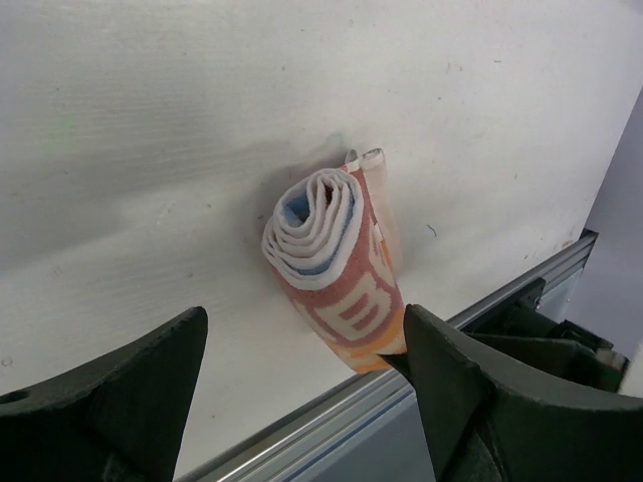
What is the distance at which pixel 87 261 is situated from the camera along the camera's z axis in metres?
0.175

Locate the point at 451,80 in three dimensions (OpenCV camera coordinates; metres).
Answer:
(0.089, -0.118, 0.281)

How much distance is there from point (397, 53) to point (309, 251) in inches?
5.56

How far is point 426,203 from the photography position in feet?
1.069

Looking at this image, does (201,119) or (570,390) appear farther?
(201,119)

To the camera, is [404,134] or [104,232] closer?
[104,232]

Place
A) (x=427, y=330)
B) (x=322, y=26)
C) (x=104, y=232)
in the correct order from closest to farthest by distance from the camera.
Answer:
1. (x=427, y=330)
2. (x=104, y=232)
3. (x=322, y=26)

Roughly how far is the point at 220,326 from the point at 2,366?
0.104 metres

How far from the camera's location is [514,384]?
0.074m

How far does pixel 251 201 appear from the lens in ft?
0.710

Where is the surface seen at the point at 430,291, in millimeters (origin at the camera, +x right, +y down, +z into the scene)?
(104, 48, 397)

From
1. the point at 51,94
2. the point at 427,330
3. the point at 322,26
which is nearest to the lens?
the point at 427,330

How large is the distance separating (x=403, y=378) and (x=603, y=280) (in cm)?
51.3

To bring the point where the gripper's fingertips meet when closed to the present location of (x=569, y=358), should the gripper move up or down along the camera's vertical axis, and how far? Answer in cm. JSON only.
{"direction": "down", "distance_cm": 2.5}

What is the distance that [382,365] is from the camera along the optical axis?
0.807ft

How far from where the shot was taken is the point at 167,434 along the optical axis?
0.107 m

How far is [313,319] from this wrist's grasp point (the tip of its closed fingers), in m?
0.059

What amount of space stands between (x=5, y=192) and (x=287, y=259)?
0.114 m

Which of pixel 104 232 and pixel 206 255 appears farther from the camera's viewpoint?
pixel 206 255

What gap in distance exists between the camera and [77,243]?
169 millimetres

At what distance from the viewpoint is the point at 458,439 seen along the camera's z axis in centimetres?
9.2

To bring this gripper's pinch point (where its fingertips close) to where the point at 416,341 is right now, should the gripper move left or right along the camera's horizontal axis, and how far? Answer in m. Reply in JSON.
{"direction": "right", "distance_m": 0.037}

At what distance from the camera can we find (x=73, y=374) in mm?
84

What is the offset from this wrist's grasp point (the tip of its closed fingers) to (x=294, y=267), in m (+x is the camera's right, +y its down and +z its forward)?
(-0.008, -0.013, 0.039)

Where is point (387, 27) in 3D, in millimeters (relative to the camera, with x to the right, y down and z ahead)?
(34, -126, 225)

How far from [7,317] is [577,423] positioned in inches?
7.99

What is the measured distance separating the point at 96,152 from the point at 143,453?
0.398 feet
